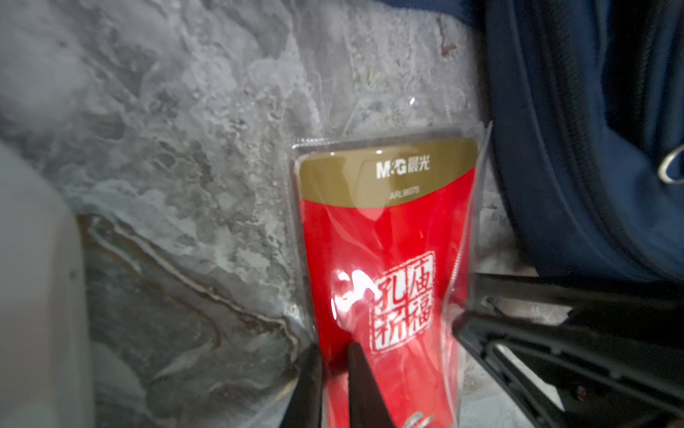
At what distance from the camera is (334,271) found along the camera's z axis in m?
0.08

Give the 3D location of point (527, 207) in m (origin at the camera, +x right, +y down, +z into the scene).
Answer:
(0.092, -0.006, 0.114)

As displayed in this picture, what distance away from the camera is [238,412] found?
3.38 inches

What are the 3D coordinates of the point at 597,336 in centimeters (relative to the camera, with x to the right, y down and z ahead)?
(9.6, 4.0, 8.8)

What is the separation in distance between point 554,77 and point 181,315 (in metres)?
0.14

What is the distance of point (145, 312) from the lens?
0.219ft

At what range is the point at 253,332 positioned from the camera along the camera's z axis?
0.268 feet

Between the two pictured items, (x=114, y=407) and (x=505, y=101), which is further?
(x=505, y=101)

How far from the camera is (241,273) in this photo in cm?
7.6

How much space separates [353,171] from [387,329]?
6.3 cm

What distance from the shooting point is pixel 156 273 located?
0.07 metres

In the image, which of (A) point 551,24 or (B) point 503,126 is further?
(B) point 503,126

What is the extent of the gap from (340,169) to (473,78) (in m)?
0.07

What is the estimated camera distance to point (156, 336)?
6.9cm

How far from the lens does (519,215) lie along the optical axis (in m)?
0.12

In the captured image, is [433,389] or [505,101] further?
[433,389]

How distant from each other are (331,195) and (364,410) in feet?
0.18

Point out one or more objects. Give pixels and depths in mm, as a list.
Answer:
- red packet (385, 237): 88 mm
